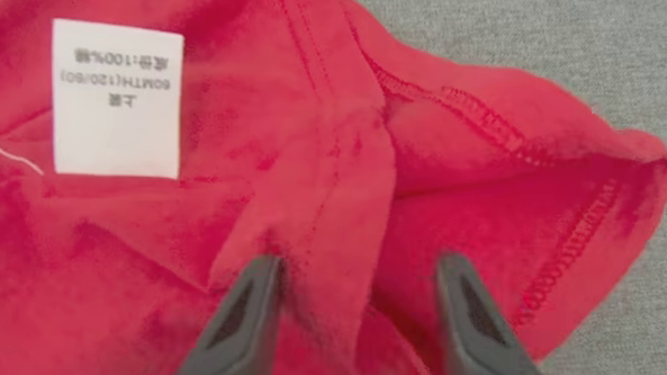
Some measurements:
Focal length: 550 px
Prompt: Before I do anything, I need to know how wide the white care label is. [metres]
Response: 0.027

